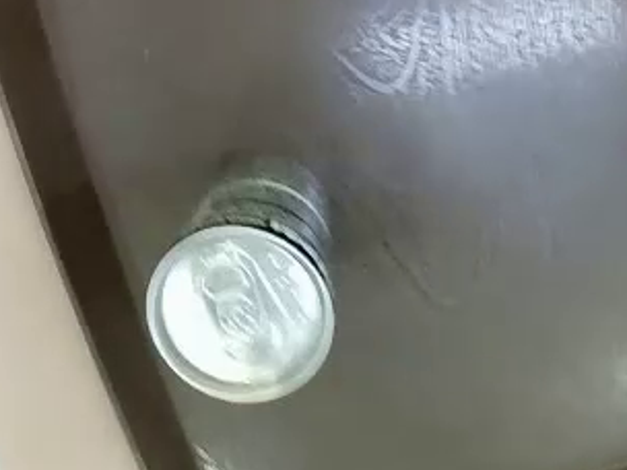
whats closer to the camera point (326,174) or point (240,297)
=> Point (240,297), by the look of it.
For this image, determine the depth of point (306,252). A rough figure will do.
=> I'd estimate 206 mm.
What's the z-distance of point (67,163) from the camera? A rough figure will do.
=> Roughly 305 mm.
